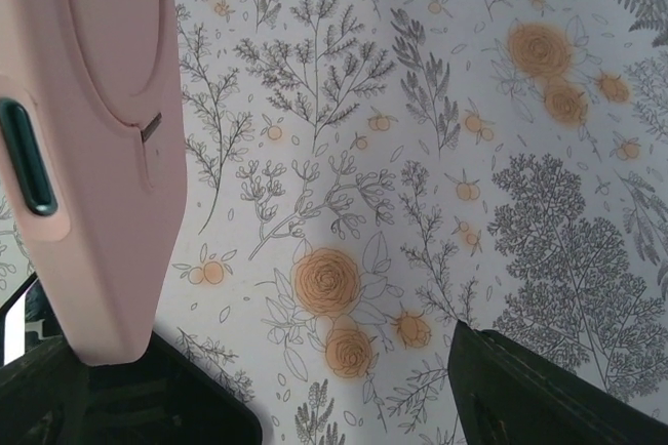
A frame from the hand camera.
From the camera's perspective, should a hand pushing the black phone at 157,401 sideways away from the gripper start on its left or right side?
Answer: Right
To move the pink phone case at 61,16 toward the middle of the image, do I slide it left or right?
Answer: Right
